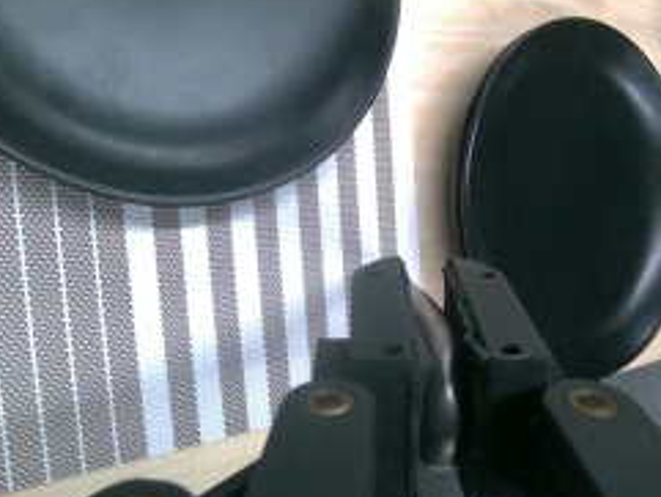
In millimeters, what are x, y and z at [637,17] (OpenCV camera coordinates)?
(223, -167, 424)

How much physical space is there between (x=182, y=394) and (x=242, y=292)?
0.169 ft

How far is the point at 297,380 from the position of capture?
0.289 m

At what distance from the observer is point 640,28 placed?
425mm

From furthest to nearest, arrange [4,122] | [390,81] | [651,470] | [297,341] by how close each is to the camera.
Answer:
[390,81], [297,341], [4,122], [651,470]

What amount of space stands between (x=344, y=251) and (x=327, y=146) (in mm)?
60

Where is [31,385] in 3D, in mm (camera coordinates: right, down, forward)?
(-114, 53, 232)

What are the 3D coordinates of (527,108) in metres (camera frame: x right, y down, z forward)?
(0.115, -0.081, 0.342)

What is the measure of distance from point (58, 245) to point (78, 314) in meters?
0.028

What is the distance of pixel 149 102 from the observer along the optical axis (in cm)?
24.5

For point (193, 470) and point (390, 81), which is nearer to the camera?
point (193, 470)

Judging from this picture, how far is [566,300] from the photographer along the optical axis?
362mm

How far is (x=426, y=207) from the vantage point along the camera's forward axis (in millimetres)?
328

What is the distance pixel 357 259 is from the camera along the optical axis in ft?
1.002

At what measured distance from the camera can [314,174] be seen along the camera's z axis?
0.959ft

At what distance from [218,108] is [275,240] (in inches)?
2.53

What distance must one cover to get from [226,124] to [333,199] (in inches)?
2.61

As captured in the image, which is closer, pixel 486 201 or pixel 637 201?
pixel 486 201

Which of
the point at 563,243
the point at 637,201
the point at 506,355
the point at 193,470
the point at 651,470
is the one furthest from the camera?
the point at 637,201

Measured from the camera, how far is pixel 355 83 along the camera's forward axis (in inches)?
10.85

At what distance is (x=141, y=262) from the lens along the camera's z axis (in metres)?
0.252

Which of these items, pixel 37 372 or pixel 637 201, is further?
pixel 637 201
